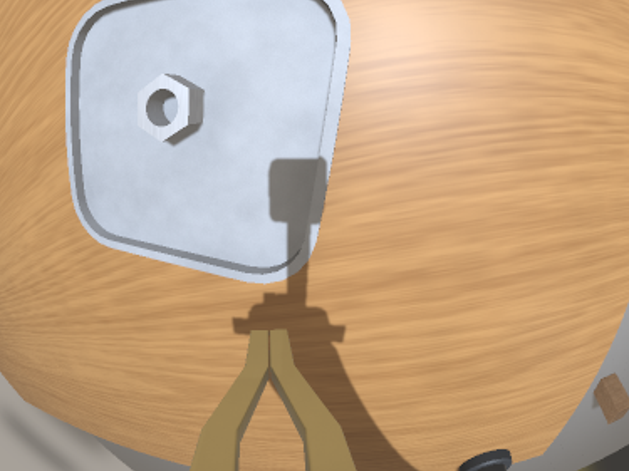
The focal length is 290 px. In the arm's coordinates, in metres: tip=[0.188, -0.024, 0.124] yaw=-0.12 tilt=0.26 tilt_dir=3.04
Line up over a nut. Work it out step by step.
Nut: pixel (156, 108)
Going straight down, the gripper lands at: (290, 276)
Offset right in the picture ≈ -0.090 m
Offset up in the picture ≈ 0.124 m
Picture right, in the arm's axes = (cos(yaw), sin(yaw)) = (cos(-0.12), sin(-0.12)) = (0.993, -0.120)
Picture up, in the arm's axes = (-sin(yaw), cos(yaw)) = (0.120, 0.993)
Move = offset right × picture right + offset up × picture up = -0.090 × (0.993, -0.120) + 0.124 × (0.120, 0.993) = (-0.074, 0.134) m
New position = tip + move = (0.188, -0.024) + (-0.074, 0.134) = (0.114, 0.110) m
Distance to move = √((-0.074)² + 0.134²) = 0.153 m
Already lined up (within 0.02 m)? 0.153 ≥ 0.02, so no
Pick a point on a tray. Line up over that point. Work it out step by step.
Tray: pixel (244, 136)
Going straight down, the gripper lands at: (290, 276)
Offset right in the picture ≈ -0.031 m
Offset up in the picture ≈ 0.100 m
Picture right, in the arm's axes = (cos(yaw), sin(yaw)) = (cos(-0.12), sin(-0.12)) = (0.993, -0.120)
Picture up, in the arm's axes = (-sin(yaw), cos(yaw)) = (0.120, 0.993)
Move = offset right × picture right + offset up × picture up = -0.031 × (0.993, -0.120) + 0.100 × (0.120, 0.993) = (-0.019, 0.103) m
New position = tip + move = (0.188, -0.024) + (-0.019, 0.103) = (0.169, 0.079) m
Distance to move = √((-0.019)² + 0.103²) = 0.105 m
Already lined up (within 0.02 m)? 0.105 ≥ 0.02, so no
